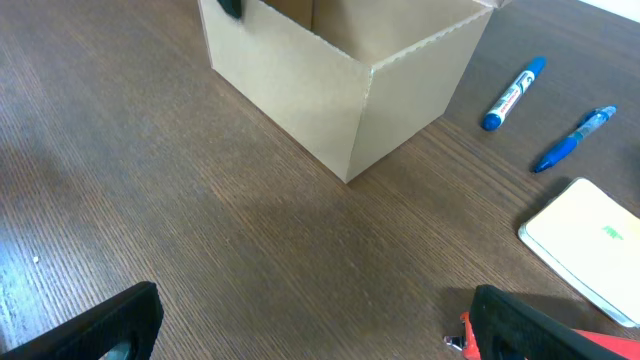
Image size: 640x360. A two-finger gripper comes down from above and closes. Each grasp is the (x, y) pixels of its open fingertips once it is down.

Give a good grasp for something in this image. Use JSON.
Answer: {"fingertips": [[497, 86], [531, 102]]}

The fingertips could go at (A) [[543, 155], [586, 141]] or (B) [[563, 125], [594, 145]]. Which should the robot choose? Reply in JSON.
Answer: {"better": "B", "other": "too_narrow"}

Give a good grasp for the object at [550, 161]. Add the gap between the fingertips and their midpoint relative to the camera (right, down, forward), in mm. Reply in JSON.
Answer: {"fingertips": [[559, 128], [592, 149]], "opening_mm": 32, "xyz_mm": [237, -37, 295]}

